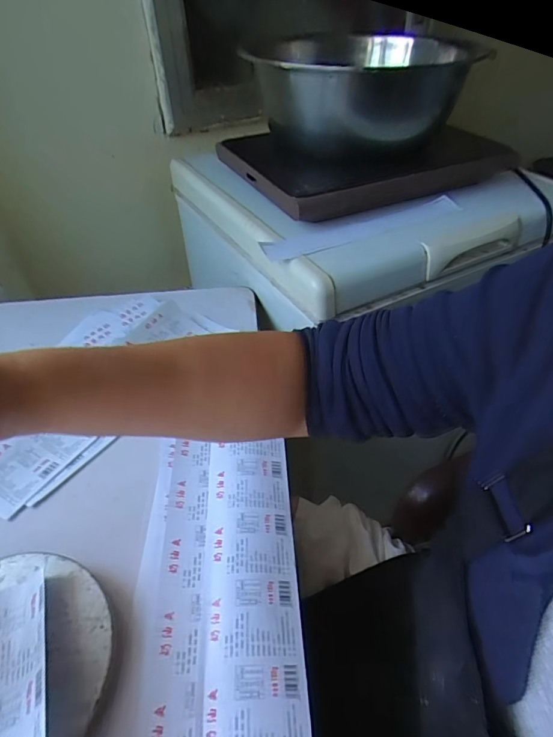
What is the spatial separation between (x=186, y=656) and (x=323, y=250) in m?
0.450

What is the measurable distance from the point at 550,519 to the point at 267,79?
0.568 metres

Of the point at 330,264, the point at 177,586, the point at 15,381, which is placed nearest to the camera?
the point at 15,381

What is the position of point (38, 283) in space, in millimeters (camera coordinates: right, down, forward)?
(-544, -194, 990)

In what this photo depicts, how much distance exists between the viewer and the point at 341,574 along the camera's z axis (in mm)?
485

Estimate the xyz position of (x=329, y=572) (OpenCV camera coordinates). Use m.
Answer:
(0.059, 0.228, 0.484)

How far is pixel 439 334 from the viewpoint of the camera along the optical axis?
28.2cm

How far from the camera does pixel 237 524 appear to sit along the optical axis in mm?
388

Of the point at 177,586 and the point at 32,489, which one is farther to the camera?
the point at 32,489

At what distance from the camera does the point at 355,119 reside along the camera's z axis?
0.561 m

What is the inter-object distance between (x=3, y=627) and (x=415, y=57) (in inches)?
33.26

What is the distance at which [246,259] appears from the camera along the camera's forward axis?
25.68 inches

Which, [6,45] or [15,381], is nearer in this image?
[15,381]

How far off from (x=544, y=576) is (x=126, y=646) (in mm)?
287

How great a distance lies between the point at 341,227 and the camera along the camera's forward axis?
1.952 feet

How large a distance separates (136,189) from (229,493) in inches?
30.10

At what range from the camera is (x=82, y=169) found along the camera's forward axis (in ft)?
2.919

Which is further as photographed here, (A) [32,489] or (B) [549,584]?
(A) [32,489]

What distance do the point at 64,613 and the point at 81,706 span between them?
63 mm

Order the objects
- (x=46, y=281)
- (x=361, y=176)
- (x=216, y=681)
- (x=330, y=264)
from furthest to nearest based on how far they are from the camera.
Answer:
(x=46, y=281), (x=361, y=176), (x=330, y=264), (x=216, y=681)

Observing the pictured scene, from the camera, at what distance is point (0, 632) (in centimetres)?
31.3

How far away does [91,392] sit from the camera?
23.8 cm

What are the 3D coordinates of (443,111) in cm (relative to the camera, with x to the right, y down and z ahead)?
(24.7, -37.9, 64.0)
